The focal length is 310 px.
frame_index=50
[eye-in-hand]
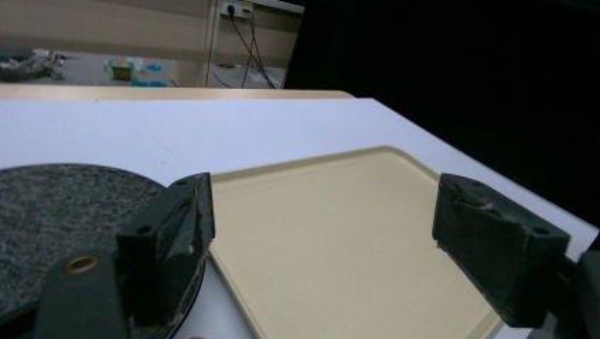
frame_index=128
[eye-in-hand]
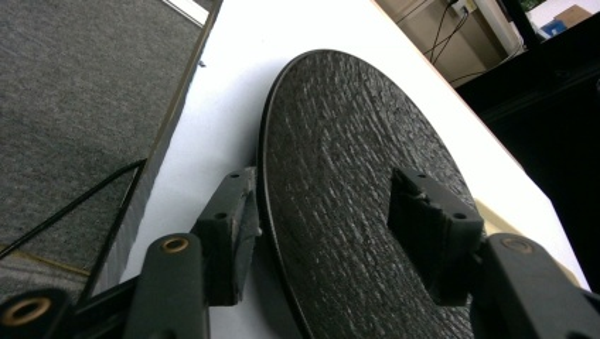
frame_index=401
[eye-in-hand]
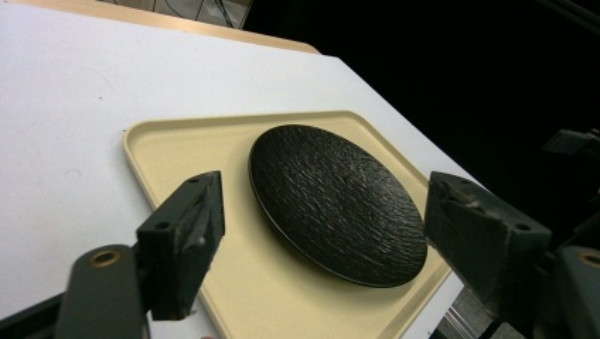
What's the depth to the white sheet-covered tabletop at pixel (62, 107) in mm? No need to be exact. roughly 257 millimetres
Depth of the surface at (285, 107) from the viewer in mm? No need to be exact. roughly 446 millimetres
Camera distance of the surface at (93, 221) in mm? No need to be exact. roughly 202 millimetres
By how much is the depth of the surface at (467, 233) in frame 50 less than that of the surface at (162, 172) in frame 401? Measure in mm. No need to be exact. 172 millimetres
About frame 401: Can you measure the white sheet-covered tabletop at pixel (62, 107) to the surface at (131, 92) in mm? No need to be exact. roughly 65 millimetres
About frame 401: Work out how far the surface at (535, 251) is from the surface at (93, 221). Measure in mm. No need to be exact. roughly 233 millimetres
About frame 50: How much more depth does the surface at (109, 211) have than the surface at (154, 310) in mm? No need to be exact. roughly 185 millimetres
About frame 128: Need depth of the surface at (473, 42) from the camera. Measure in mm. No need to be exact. roughly 1343 millimetres
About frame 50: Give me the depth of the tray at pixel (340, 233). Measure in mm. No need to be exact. roughly 326 millimetres
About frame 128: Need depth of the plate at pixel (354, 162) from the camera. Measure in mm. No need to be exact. roughly 170 millimetres
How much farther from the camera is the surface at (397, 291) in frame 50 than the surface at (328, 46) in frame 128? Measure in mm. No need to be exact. 57 millimetres
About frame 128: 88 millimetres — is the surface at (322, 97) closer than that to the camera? no
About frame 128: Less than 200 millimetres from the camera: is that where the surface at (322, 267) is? yes
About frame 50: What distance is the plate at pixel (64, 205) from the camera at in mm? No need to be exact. roughly 243 millimetres
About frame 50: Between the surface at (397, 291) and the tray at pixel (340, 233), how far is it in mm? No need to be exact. roughly 78 millimetres
